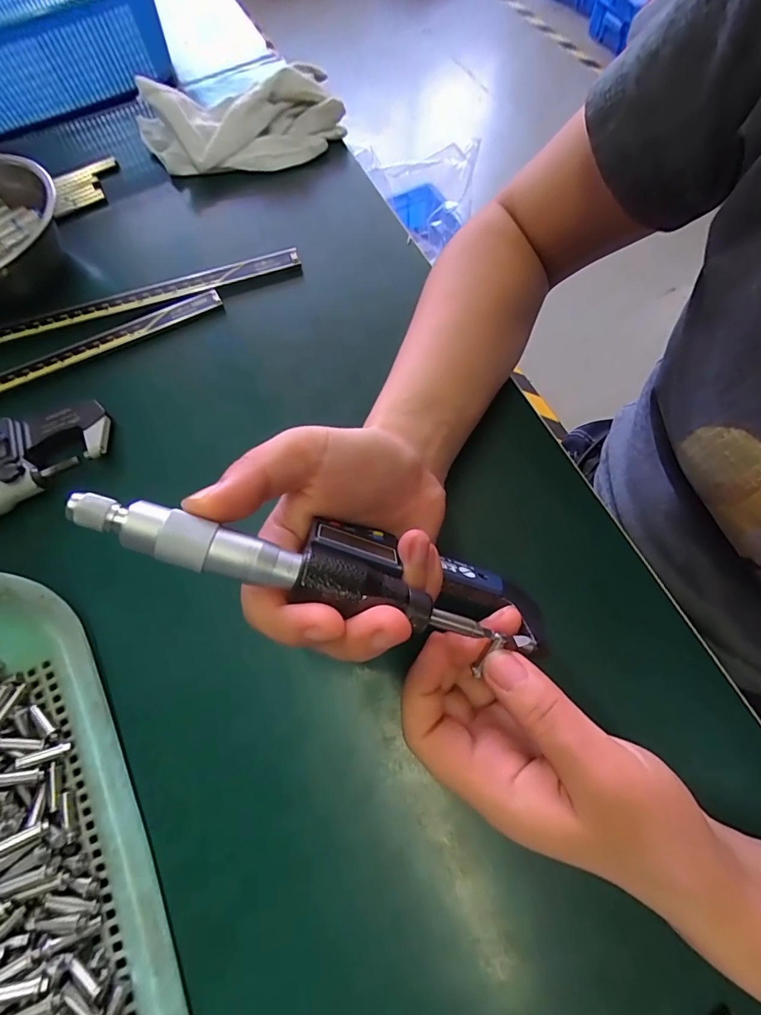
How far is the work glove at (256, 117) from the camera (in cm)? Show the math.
Opposite edges: (138, 129), (345, 110)
Actual size ~ 18.3 cm
Size in pixels = sqrt((345 - 138)**2 + (129 - 110)**2) = 208 px
Focal length ~ 440 px
Distance = focal length * actual size / size in pixels = 440 * 18.3 / 208 = 38.7 cm
